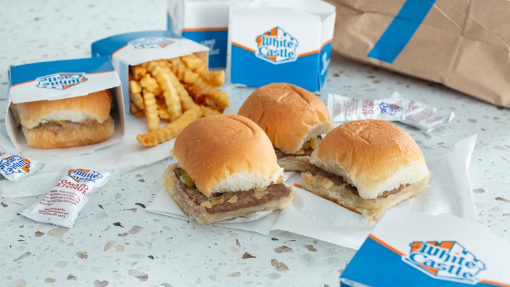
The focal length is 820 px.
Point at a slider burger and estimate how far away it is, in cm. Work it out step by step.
Pixel: (225, 170)
Edge pixels: (172, 153), (291, 189)
Apparent size = √((291 − 172)² + (189 − 153)²) = 124 px
Physical size ≈ 6.9 cm
Distance from the camera = focal length × physical size ÷ apparent size = 820 × 6.9 ÷ 124 = 45.6 cm
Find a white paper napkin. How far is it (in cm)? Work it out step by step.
Pixel: (356, 224)
Edge pixels: (146, 208), (471, 187)
Apparent size = √((471 − 146)² + (208 − 187)²) = 326 px
Physical size ≈ 18.7 cm
Distance from the camera = focal length × physical size ÷ apparent size = 820 × 18.7 ÷ 326 = 47.0 cm
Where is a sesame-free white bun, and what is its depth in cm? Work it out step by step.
Pixel: (369, 167)
Edge pixels: (302, 173), (427, 168)
Apparent size = √((427 − 302)² + (173 − 168)²) = 125 px
Physical size ≈ 7.1 cm
Distance from the camera = focal length × physical size ÷ apparent size = 820 × 7.1 ÷ 125 = 46.6 cm
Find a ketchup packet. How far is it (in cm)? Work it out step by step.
Pixel: (388, 111)
Edge pixels: (327, 104), (452, 117)
Apparent size = √((452 − 327)² + (117 − 104)²) = 126 px
Physical size ≈ 9.0 cm
Distance from the camera = focal length × physical size ÷ apparent size = 820 × 9.0 ÷ 126 = 58.6 cm
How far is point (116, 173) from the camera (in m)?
0.506
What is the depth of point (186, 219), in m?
0.464
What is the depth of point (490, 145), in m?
0.561
